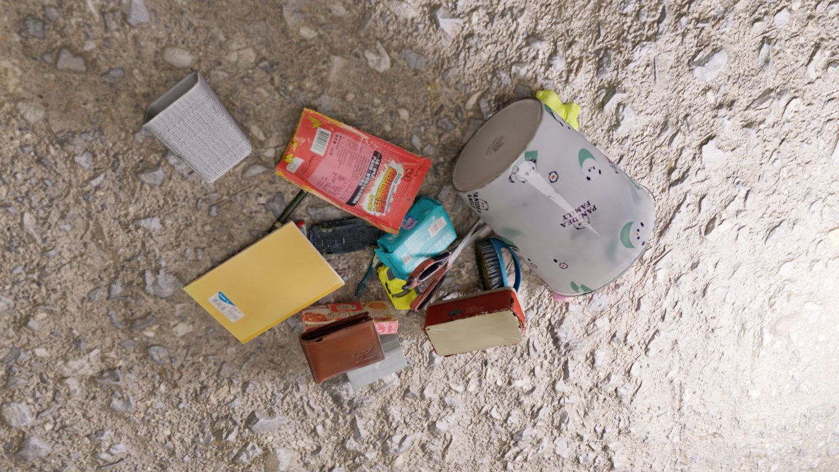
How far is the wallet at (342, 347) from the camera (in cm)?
96.5
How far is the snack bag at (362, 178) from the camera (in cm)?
88.4
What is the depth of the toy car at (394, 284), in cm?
103.5
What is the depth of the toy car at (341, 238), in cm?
96.2
